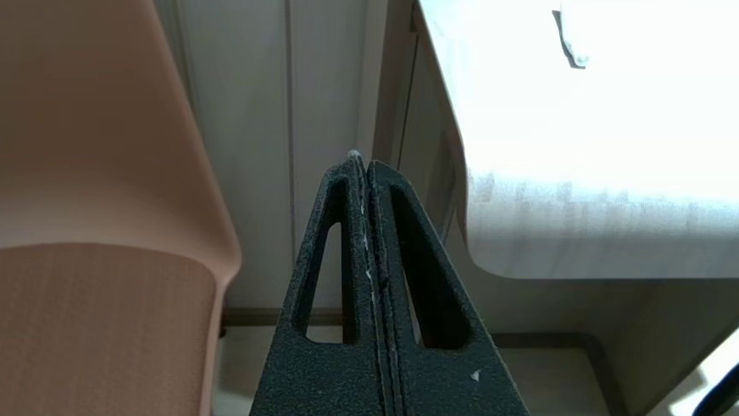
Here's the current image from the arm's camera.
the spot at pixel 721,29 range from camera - 35 cm.
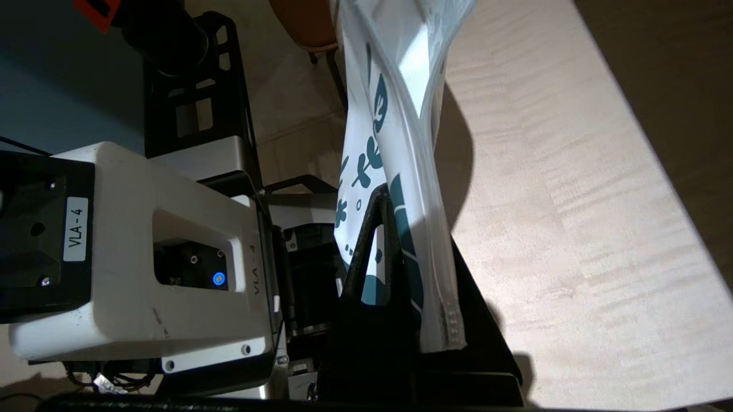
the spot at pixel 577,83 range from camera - 31 cm.
